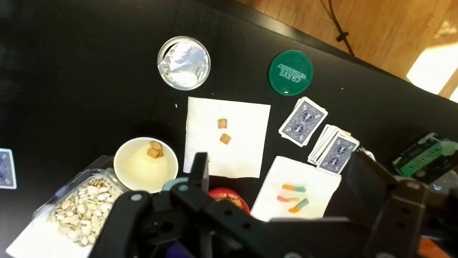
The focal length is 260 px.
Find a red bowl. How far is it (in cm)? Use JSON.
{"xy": [222, 190], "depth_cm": 56.5}
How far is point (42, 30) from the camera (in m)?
0.460
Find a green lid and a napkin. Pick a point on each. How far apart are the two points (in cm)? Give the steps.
Green lid: at (291, 68), depth ≈ 51.3 cm
Napkin: at (234, 157), depth ≈ 56.6 cm
Gap across the image ≈ 21.0 cm
Depth gap = 56.6 − 51.3 = 5.3 cm
Straight-line distance = √(gap across the image² + depth gap²) = √(21.0² + 5.3²) = 21.7 cm
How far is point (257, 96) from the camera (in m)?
0.528
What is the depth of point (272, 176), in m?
0.589
